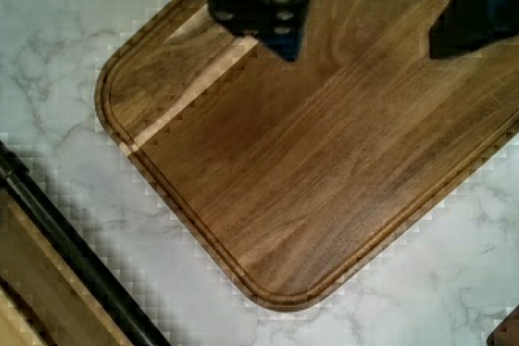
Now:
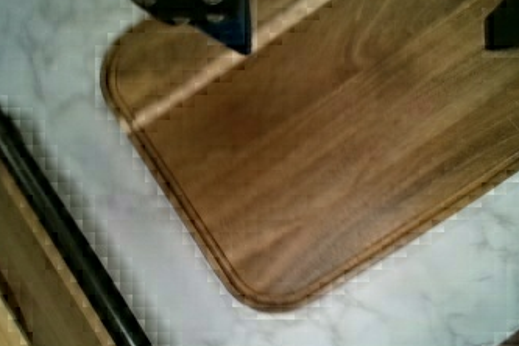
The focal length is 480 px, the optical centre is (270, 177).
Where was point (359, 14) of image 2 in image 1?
[334, 13]
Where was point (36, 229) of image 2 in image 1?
[54, 260]
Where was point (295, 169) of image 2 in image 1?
[292, 169]
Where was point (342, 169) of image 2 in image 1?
[337, 163]
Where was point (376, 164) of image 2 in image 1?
[369, 155]
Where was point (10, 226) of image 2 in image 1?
[29, 261]
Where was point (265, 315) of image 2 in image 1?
[284, 314]
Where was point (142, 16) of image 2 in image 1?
[129, 40]
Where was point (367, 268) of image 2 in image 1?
[375, 256]
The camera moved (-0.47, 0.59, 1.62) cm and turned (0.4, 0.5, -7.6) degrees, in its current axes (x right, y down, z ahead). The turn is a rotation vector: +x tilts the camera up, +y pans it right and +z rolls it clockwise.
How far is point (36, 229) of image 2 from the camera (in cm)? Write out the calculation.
Same point in image 1: (54, 260)
Lens distortion: small
Corrected for the turn = (54, 260) rotated by (-0.4, -0.5, 7.6) degrees = (39, 234)
Shift in y = 234 − 229 = 5 px, too small to triangulate
Depth by eye ≈ 42.7 cm
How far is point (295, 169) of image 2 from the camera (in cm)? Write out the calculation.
Same point in image 1: (292, 169)
Lens distortion: small
Corrected for the turn = (292, 169) rotated by (-0.4, -0.5, 7.6) degrees = (288, 175)
Shift in x = 288 − 295 = -7 px, too small to triangulate
Depth by eye ≈ 43.1 cm
